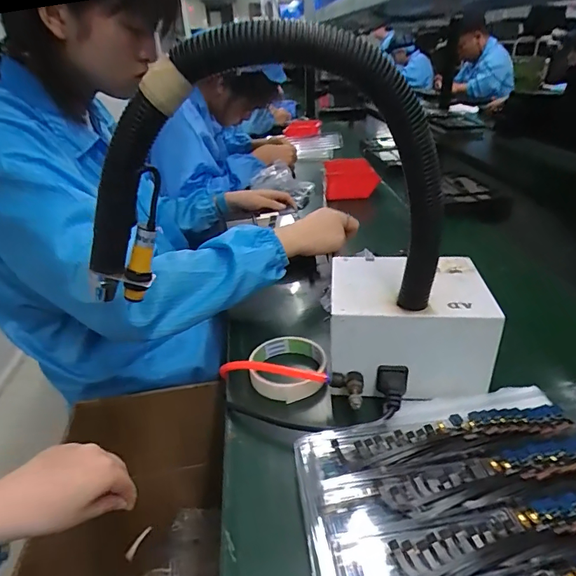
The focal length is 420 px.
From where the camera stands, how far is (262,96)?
946mm

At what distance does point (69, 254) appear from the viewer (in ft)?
1.605

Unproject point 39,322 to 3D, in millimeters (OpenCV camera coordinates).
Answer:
(-396, 54, 674)

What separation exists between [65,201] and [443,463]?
0.480 metres

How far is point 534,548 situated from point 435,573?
67 millimetres

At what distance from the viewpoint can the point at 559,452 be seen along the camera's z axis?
1.084ft

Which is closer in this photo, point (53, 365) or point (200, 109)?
point (53, 365)

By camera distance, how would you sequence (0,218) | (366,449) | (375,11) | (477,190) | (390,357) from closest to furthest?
(366,449), (390,357), (0,218), (477,190), (375,11)

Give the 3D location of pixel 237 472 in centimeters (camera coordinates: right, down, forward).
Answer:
(-4.5, 16.3, 37.5)

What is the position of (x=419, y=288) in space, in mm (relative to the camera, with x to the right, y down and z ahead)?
(116, 1, 373)

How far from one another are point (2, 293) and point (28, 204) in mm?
239

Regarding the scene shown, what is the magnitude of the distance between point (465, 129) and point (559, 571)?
133.0 cm

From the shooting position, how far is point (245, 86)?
2.827 ft

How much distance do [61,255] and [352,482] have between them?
15.80 inches

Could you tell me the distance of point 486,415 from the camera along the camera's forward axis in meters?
0.364

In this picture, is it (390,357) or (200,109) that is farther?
(200,109)

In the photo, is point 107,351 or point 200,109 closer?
point 107,351

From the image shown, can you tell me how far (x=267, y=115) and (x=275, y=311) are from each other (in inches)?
34.02

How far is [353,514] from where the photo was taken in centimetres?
30.9

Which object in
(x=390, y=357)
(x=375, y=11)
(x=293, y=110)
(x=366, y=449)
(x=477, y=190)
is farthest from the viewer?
(x=293, y=110)

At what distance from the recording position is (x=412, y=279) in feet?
1.223

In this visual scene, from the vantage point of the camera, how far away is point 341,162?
947mm

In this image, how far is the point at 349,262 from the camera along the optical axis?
0.478m
